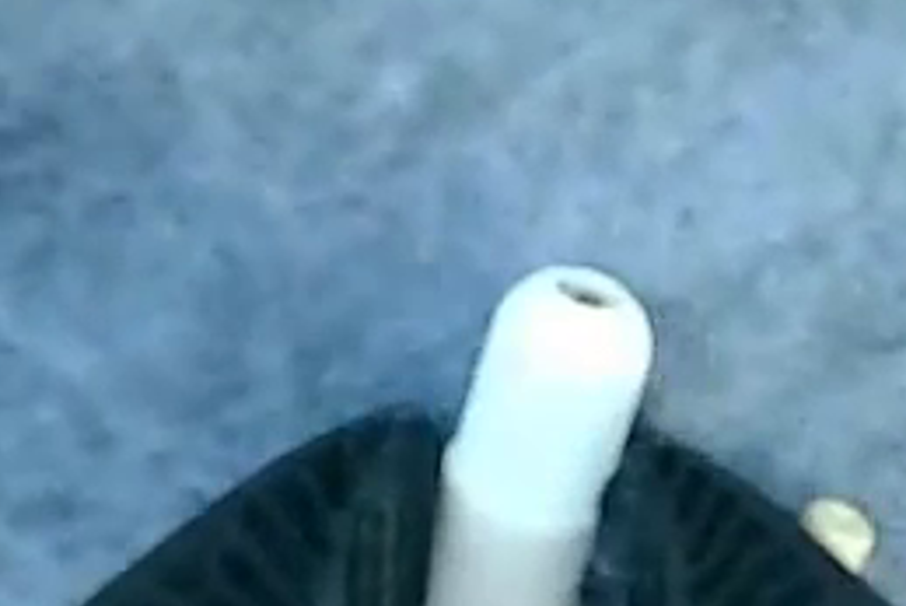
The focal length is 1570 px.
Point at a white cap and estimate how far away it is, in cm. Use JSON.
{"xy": [564, 359], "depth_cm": 12.1}
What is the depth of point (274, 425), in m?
0.13
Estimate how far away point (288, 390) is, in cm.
12.8
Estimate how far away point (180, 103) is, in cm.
11.7
